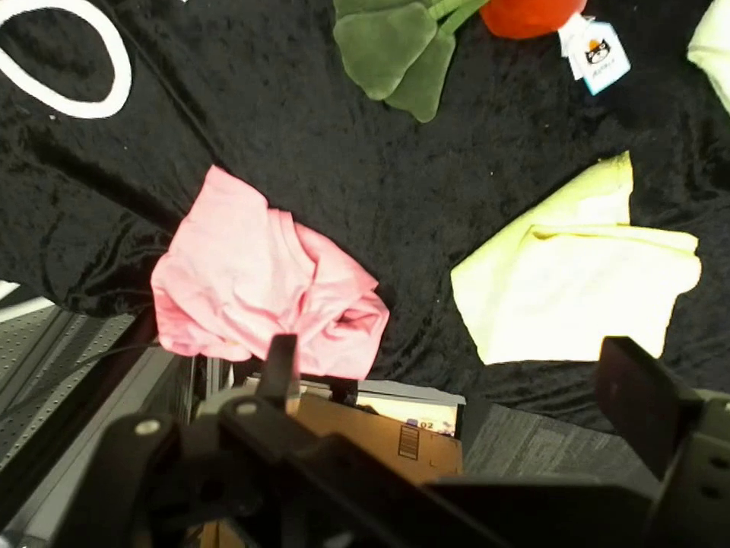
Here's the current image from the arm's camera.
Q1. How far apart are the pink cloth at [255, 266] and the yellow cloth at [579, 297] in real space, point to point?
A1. ~302 mm

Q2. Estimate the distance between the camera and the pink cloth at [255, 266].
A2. ~536 mm

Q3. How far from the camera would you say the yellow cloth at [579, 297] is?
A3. ~512 mm

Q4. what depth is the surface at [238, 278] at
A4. ~541 mm

